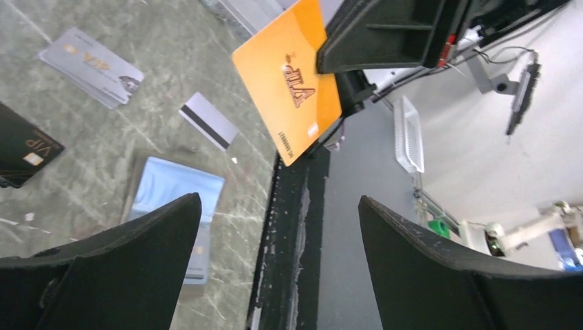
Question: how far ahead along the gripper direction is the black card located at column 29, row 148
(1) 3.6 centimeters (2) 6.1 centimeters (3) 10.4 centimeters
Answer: 3

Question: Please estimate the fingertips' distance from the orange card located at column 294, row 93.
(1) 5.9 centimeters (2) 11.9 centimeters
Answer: 1

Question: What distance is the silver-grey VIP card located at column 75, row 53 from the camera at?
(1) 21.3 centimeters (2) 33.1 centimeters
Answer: 2

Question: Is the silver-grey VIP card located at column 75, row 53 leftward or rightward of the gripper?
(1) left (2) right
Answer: 1

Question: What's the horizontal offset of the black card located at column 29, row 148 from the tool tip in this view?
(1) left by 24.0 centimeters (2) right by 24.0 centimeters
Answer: 1

